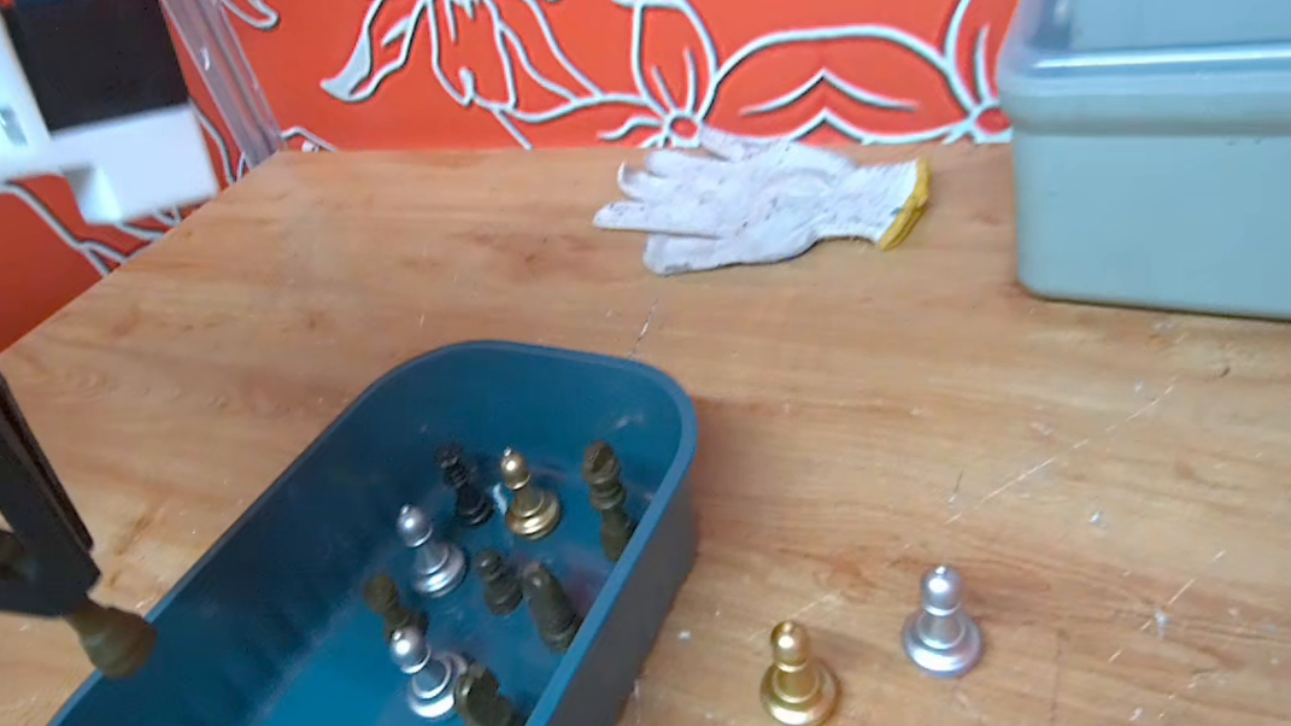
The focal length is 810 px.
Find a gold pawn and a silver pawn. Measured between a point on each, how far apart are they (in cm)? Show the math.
Gold pawn: at (800, 684), depth ≈ 27.1 cm
Silver pawn: at (945, 633), depth ≈ 27.3 cm
Gap in the image plane ≈ 5.2 cm
Depth gap = 27.3 − 27.1 = 0.2 cm
Straight-line distance = √(gap in the image plane² + depth gap²) = √(5.2² + 0.2²) = 5.2 cm
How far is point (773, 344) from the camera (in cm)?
43.2
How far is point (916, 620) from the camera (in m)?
0.280
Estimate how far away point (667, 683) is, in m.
0.303
